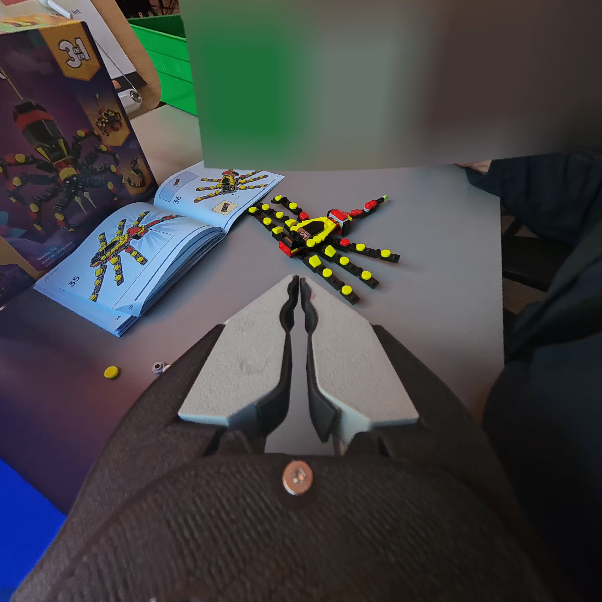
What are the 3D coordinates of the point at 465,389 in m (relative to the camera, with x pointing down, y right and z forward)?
(0.062, 0.114, 0.175)

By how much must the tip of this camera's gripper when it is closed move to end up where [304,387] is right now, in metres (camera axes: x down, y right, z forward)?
(0.074, 0.003, 0.021)

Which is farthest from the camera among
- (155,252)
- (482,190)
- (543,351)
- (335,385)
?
(482,190)

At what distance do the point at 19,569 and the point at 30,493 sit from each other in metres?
0.060

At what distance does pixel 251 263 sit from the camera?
241mm

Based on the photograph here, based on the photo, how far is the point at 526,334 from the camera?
17.0 cm

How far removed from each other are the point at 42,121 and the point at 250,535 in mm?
292

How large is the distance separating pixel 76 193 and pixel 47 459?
0.687 ft

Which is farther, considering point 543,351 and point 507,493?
point 543,351

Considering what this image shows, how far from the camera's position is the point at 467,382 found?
0.178m

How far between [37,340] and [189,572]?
234 millimetres

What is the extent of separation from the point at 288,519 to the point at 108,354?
0.196 metres

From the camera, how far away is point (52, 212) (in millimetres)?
212

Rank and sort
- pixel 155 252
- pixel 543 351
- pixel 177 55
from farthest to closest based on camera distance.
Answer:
pixel 177 55 > pixel 155 252 > pixel 543 351

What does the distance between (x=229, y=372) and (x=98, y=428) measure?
0.466 ft

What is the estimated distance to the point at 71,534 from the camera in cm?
4.5

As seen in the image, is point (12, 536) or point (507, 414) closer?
point (12, 536)

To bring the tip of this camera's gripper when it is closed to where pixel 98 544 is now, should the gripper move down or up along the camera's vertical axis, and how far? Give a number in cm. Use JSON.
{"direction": "down", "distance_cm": 5.5}

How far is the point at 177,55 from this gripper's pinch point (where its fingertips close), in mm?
449

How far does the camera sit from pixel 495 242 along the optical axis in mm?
267

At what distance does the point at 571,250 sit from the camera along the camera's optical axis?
31.5 cm

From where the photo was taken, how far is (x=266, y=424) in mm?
72

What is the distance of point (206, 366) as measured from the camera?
0.256 ft

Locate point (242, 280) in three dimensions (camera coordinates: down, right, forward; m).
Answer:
(-0.018, -0.053, 0.228)

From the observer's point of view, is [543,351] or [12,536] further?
[543,351]

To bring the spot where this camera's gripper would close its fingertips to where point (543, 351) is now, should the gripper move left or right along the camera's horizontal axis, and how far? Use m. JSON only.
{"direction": "right", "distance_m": 0.158}

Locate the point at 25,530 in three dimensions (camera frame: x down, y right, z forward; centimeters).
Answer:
(9.6, -11.5, 10.5)
